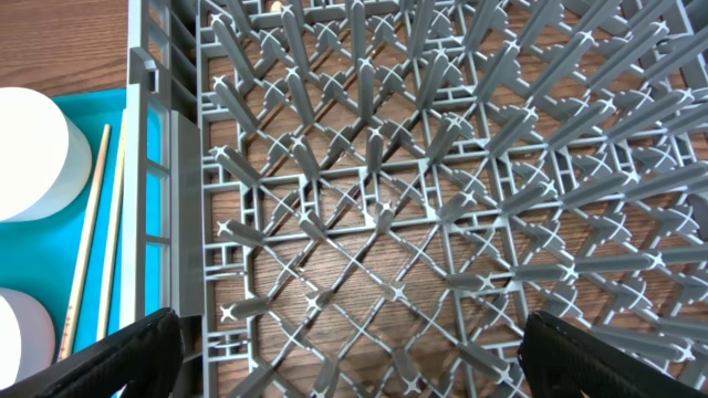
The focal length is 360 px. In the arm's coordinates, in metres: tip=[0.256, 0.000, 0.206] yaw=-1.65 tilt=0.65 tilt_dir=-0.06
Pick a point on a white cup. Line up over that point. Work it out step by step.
White cup: at (45, 149)
Going straight down, the gripper lands at: (355, 293)
Offset right in the picture ≈ -0.256 m
Offset up in the picture ≈ 0.114 m
Picture right, in the arm's axes = (cos(yaw), sin(yaw)) = (cos(-1.65), sin(-1.65)) = (-0.079, -0.997)
Picture up, in the arm's axes = (-sin(yaw), cos(yaw)) = (0.997, -0.079)
Move = offset right * picture right + offset up * picture up = -0.256 * (-0.079, -0.997) + 0.114 * (0.997, -0.079) = (0.134, 0.246) m
Target = tip + move = (0.256, 0.000) + (0.134, 0.246) = (0.390, 0.246) m
Distance to move = sqrt(0.134^2 + 0.246^2) = 0.280 m
Lined up before the move (within 0.02 m)? 0.280 >= 0.02, so no
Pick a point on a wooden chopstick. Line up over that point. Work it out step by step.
Wooden chopstick: at (92, 206)
Going straight down, the gripper lands at: (355, 293)
Offset right in the picture ≈ -0.239 m
Offset up in the picture ≈ 0.075 m
Picture right, in the arm's axes = (cos(yaw), sin(yaw)) = (cos(-1.65), sin(-1.65)) = (-0.079, -0.997)
Picture up, in the arm's axes = (-sin(yaw), cos(yaw)) = (0.997, -0.079)
Move = offset right * picture right + offset up * picture up = -0.239 * (-0.079, -0.997) + 0.075 * (0.997, -0.079) = (0.094, 0.232) m
Target = tip + move = (0.256, 0.000) + (0.094, 0.232) = (0.350, 0.232) m
Distance to move = sqrt(0.094^2 + 0.232^2) = 0.250 m
Lined up before the move (within 0.02 m)? 0.250 >= 0.02, so no
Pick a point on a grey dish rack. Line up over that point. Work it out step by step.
Grey dish rack: at (185, 32)
Going straight down, the gripper lands at: (355, 293)
Offset right in the picture ≈ -0.156 m
Offset up in the picture ≈ 0.231 m
Picture right, in the arm's axes = (cos(yaw), sin(yaw)) = (cos(-1.65), sin(-1.65)) = (-0.079, -0.997)
Picture up, in the arm's axes = (-sin(yaw), cos(yaw)) = (0.997, -0.079)
Move = offset right * picture right + offset up * picture up = -0.156 * (-0.079, -0.997) + 0.231 * (0.997, -0.079) = (0.243, 0.137) m
Target = tip + move = (0.256, 0.000) + (0.243, 0.137) = (0.499, 0.137) m
Distance to move = sqrt(0.243^2 + 0.137^2) = 0.279 m
Lined up before the move (within 0.02 m)? 0.279 >= 0.02, so no
